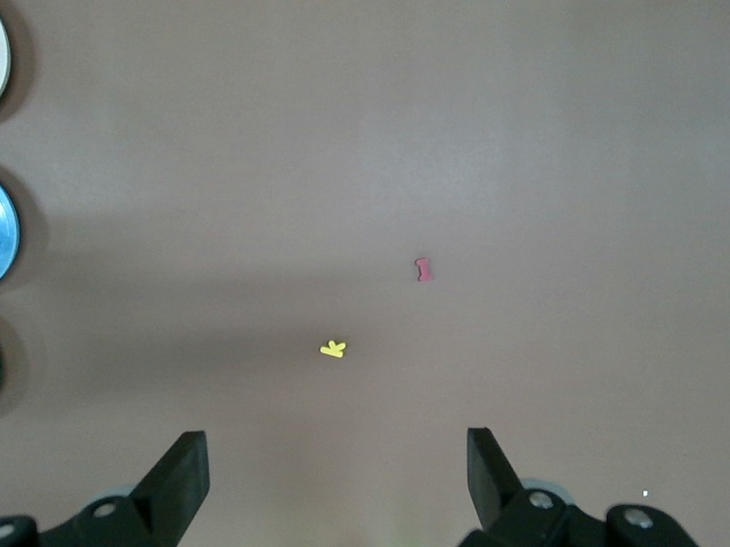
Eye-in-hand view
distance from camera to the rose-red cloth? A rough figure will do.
I can't spot any rose-red cloth.
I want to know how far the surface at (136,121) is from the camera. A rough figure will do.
It's roughly 0.61 metres from the lens.
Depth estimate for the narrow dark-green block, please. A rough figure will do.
I can't find the narrow dark-green block in this picture.
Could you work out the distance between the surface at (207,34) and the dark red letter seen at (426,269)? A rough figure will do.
Roughly 0.44 metres.
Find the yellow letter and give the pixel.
(332,349)
